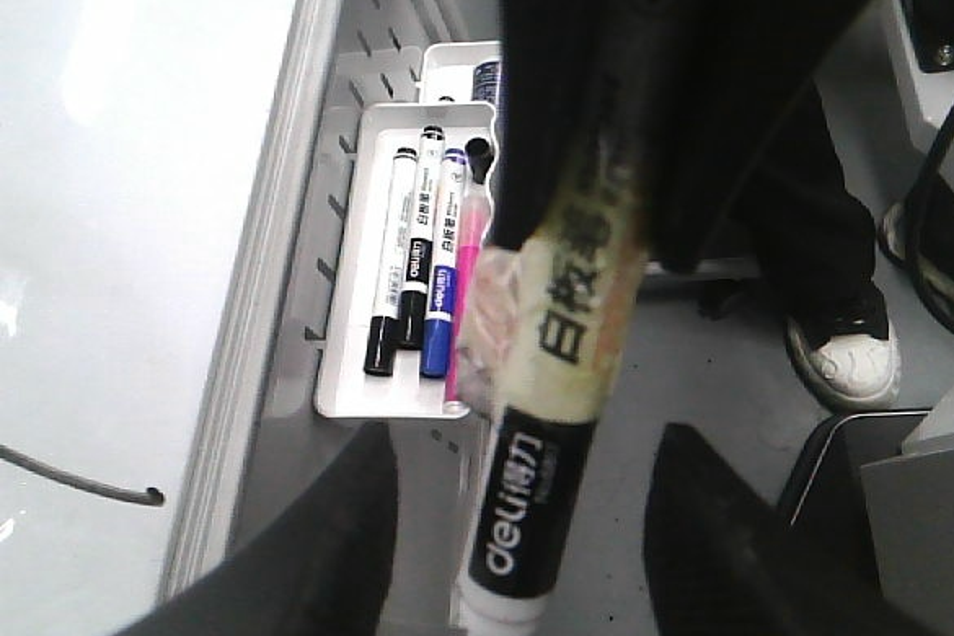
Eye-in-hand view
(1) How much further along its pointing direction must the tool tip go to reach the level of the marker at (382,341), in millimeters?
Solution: Approx. 298 mm
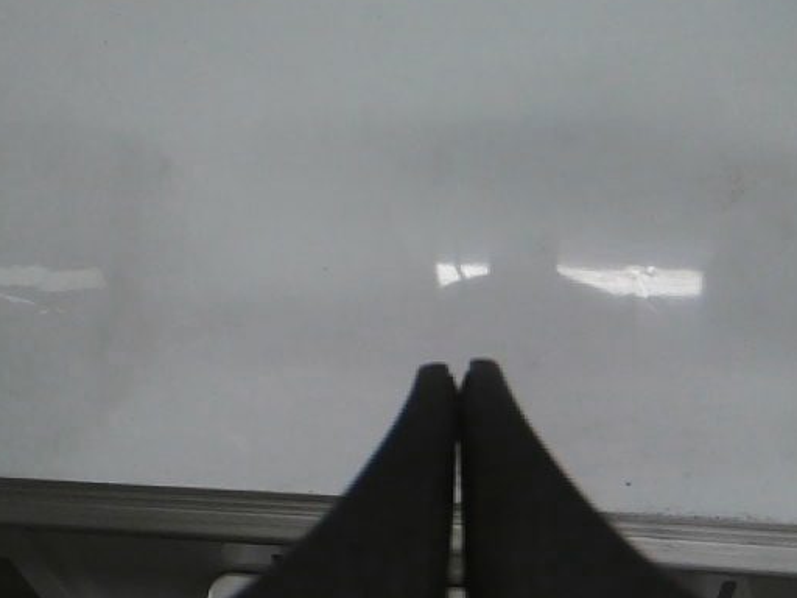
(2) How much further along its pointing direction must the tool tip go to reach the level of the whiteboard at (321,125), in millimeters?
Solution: Approx. 204 mm
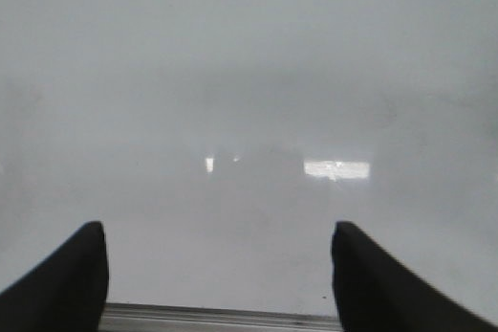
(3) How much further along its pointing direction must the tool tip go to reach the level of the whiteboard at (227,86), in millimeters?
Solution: Approx. 193 mm
